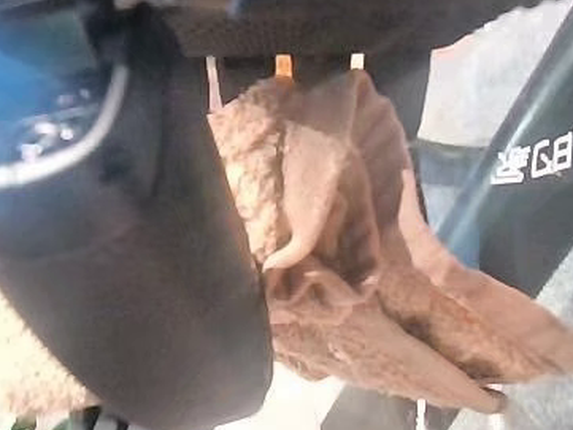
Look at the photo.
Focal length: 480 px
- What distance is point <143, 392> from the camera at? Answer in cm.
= 7.5
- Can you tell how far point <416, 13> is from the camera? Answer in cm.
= 6.1
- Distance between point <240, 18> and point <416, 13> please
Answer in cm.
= 2.3
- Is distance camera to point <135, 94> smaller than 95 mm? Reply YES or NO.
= YES
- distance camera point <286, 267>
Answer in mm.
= 84
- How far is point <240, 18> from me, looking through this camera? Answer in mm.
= 59
